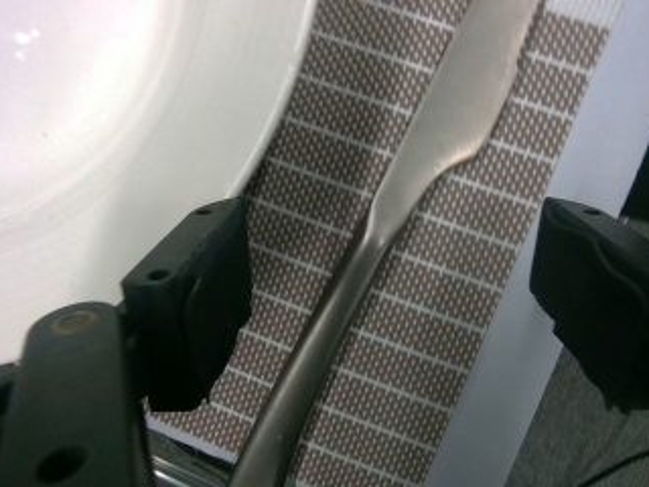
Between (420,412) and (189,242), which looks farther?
(420,412)

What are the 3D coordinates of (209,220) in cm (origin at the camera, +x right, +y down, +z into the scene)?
(-2.3, -0.5, 9.0)

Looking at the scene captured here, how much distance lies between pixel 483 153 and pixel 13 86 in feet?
0.473

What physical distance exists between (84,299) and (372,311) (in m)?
0.078

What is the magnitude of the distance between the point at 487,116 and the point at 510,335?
0.213 ft

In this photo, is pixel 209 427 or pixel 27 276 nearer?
pixel 27 276

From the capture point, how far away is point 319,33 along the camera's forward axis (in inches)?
5.02

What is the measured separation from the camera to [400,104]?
127 mm

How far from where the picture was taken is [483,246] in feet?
0.420

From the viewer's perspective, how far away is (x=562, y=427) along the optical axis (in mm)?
849

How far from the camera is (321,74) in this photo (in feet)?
0.423

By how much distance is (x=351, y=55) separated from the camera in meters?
0.127

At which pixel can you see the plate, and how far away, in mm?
[53, 132], 141 mm

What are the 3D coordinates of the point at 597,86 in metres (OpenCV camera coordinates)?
(0.076, -0.044, 0.117)

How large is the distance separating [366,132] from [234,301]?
66 millimetres

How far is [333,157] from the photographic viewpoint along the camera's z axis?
0.132 metres

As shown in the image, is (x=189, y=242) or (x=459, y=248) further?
(x=459, y=248)

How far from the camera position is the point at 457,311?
0.131 m

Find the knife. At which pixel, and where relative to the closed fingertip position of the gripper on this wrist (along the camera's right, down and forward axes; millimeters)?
(418, 173), offset (13, -16, 18)
